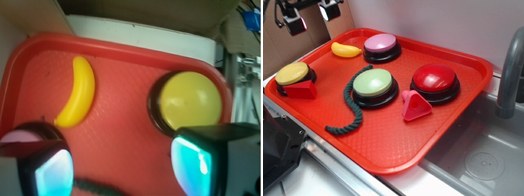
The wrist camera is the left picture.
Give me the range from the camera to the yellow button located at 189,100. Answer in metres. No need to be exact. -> Looks like 0.14 m.
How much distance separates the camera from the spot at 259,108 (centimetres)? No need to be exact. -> 18 cm, roughly.
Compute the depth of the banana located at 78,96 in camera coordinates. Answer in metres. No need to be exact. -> Roughly 0.15 m.
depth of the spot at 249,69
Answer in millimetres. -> Somewhere near 171 mm.
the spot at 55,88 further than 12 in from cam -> No
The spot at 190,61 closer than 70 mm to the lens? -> No
